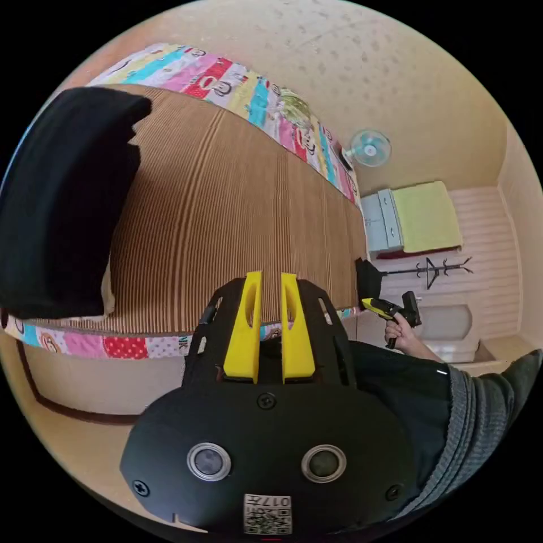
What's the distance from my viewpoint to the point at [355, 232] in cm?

105.3 cm

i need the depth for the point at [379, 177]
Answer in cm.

160.2 cm

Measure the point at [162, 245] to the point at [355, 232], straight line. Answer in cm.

115.1 cm

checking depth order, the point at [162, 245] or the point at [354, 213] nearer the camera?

the point at [162, 245]

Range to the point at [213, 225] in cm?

40.3 cm

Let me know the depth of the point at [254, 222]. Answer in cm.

50.2 cm

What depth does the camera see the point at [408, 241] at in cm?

165.7 cm

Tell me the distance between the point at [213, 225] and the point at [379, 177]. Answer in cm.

225.8 cm

